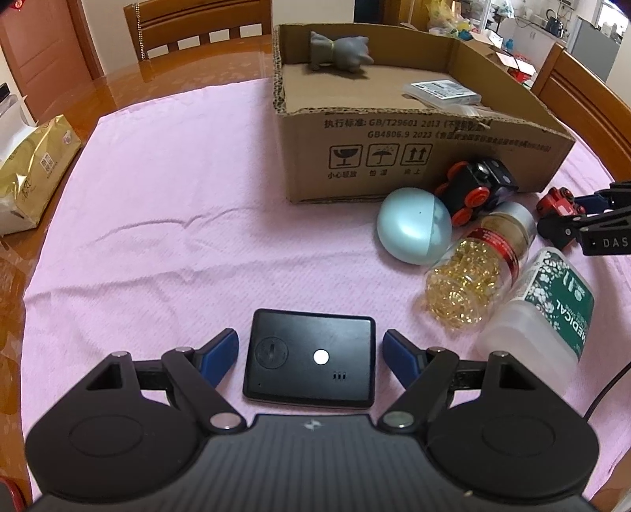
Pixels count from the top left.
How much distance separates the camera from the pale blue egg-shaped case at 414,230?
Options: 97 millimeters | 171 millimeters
171 millimeters
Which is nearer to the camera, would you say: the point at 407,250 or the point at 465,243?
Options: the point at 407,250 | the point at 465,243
the point at 465,243
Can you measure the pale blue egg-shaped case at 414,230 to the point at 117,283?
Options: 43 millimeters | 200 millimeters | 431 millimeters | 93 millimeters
200 millimeters
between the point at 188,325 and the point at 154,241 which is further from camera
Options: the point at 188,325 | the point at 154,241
the point at 154,241
